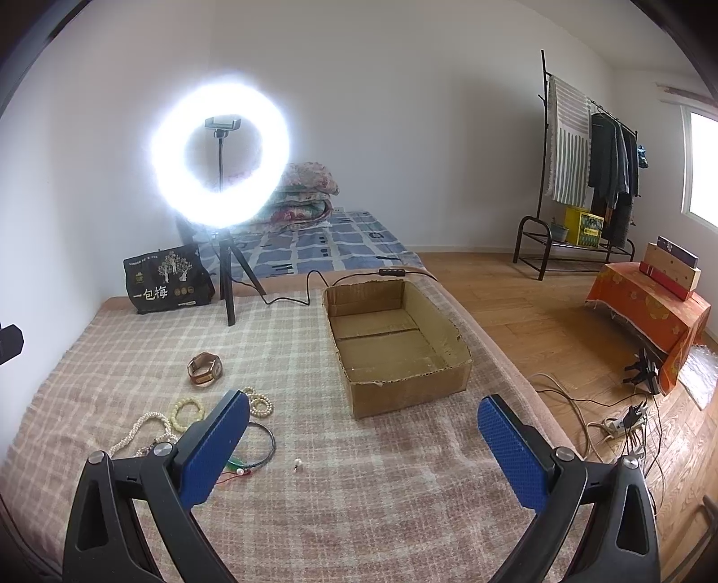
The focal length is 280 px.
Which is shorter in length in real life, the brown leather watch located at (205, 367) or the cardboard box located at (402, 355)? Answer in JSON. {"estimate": "brown leather watch"}
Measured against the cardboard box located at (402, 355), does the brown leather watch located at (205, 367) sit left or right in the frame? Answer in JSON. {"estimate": "left"}
